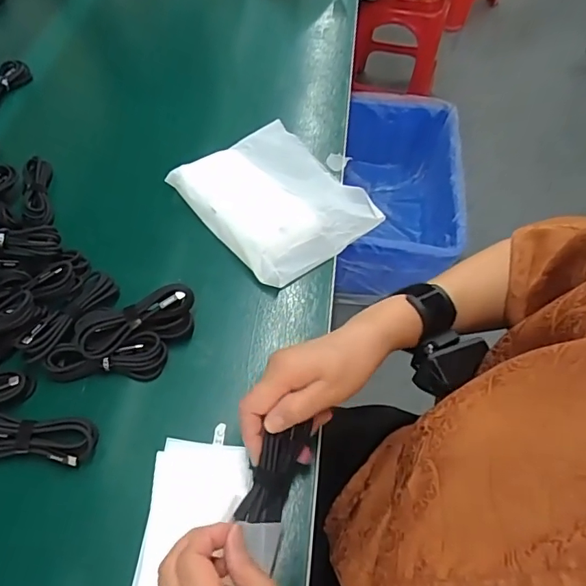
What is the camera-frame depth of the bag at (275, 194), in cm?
53.8
